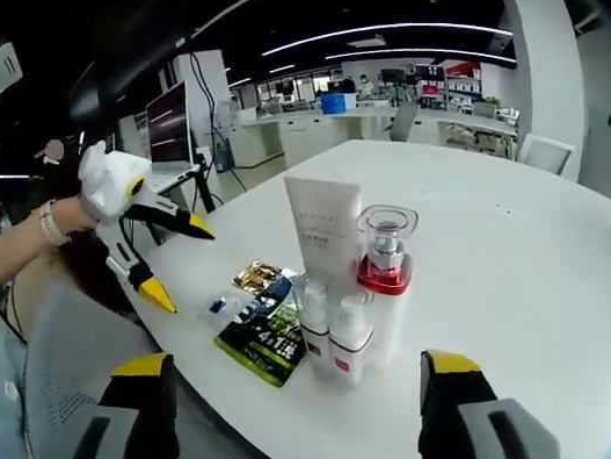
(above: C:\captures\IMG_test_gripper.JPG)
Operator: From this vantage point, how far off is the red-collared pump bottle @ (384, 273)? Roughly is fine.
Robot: 157 millimetres.
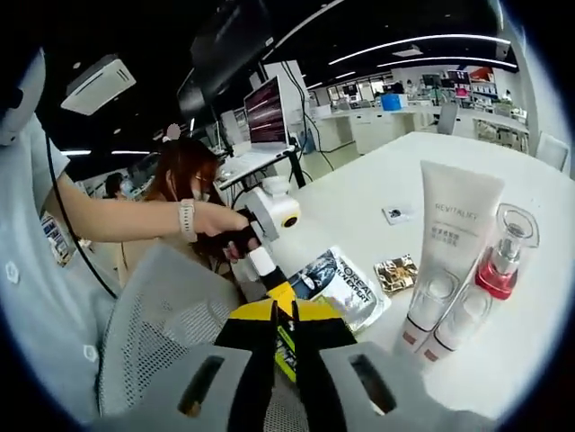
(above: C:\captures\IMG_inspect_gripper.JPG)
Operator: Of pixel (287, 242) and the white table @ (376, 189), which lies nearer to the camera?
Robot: Pixel (287, 242).
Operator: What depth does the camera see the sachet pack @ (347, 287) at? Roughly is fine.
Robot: 217 millimetres.
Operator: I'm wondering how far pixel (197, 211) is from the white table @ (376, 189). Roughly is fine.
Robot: 414 millimetres.
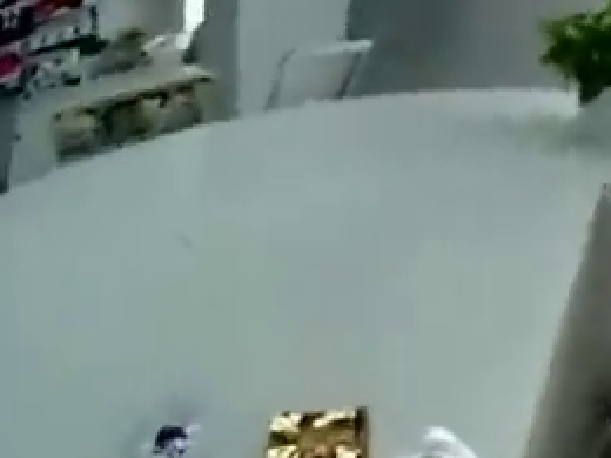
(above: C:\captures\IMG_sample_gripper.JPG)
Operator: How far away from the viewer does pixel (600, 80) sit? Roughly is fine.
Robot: 832 millimetres.
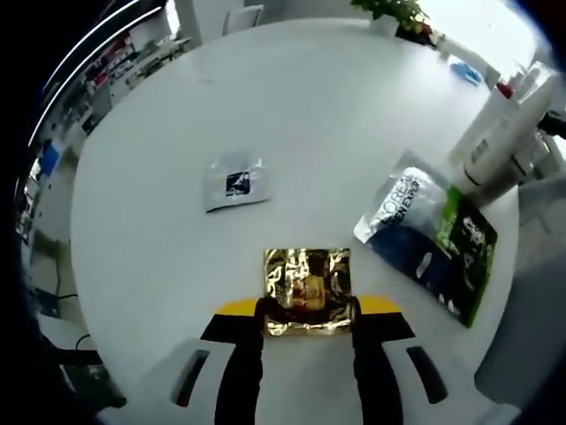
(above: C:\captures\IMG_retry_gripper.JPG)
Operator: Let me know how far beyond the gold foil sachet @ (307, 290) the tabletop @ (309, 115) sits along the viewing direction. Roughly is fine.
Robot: 69 millimetres.
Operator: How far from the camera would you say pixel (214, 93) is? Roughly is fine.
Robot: 227 millimetres.
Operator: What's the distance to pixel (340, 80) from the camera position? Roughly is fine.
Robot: 227 millimetres.
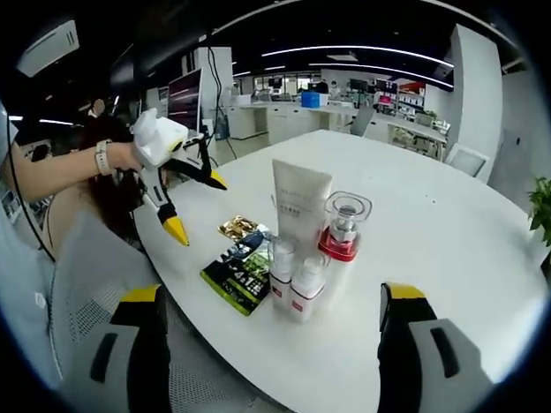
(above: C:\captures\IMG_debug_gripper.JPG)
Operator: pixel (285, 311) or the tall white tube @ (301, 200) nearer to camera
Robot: The tall white tube @ (301, 200).
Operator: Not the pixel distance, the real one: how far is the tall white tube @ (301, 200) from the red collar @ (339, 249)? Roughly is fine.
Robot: 55 millimetres.
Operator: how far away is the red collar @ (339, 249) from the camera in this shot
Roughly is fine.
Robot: 154 millimetres.
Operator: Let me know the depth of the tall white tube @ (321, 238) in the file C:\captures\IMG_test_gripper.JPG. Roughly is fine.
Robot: 177 millimetres.
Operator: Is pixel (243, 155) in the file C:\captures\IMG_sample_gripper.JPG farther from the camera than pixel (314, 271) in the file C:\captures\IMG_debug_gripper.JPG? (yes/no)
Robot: Yes.
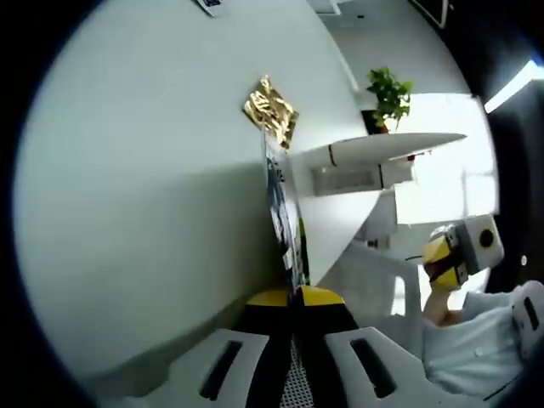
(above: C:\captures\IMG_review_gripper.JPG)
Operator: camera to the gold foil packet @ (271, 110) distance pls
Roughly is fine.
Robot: 144 millimetres.
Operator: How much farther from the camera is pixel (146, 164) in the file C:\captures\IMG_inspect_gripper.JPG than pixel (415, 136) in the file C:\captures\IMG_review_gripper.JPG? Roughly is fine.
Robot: 3322 millimetres.
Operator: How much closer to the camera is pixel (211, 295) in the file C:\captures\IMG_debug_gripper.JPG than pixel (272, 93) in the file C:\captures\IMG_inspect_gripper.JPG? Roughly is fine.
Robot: 255 millimetres.
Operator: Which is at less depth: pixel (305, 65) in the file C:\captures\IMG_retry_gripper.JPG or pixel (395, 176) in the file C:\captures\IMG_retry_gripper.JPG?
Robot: Pixel (395, 176) in the file C:\captures\IMG_retry_gripper.JPG.
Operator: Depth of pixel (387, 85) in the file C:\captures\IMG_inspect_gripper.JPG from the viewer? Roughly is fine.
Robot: 3781 millimetres.
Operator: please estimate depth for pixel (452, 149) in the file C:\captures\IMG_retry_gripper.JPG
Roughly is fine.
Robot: 174 millimetres.
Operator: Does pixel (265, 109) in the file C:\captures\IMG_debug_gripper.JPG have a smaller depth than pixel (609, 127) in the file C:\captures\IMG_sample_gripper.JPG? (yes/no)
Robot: No.
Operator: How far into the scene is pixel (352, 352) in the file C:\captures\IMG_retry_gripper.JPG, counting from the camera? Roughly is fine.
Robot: 103 millimetres.
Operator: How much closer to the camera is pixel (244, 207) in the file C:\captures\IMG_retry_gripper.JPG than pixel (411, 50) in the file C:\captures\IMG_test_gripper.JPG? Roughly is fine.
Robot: 3775 millimetres.
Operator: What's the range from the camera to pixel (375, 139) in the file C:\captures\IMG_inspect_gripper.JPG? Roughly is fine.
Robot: 2393 millimetres.
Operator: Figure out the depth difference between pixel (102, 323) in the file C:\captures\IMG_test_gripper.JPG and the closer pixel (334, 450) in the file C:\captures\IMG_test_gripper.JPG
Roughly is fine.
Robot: 74 millimetres.
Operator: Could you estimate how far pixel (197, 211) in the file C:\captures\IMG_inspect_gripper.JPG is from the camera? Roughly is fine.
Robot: 259 millimetres.
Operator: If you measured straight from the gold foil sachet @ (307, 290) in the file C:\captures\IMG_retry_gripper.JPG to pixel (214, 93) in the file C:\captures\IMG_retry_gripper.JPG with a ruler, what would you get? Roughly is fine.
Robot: 306 millimetres.
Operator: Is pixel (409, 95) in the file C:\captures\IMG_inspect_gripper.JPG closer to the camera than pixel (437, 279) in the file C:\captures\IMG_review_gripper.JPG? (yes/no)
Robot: No.
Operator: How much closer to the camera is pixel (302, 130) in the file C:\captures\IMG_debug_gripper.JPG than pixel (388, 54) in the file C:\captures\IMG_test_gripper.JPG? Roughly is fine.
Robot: 1696 millimetres.
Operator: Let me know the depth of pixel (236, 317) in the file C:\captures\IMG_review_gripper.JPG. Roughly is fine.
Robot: 100 millimetres.
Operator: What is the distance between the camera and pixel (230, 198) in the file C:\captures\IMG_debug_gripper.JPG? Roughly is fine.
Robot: 462 millimetres.
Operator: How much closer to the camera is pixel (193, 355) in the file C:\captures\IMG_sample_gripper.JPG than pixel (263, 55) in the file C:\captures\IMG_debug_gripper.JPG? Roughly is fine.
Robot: 3686 millimetres.
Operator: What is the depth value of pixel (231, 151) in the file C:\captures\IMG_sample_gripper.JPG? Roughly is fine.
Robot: 870 millimetres.
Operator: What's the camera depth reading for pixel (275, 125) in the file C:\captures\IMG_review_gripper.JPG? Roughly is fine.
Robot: 148 millimetres.
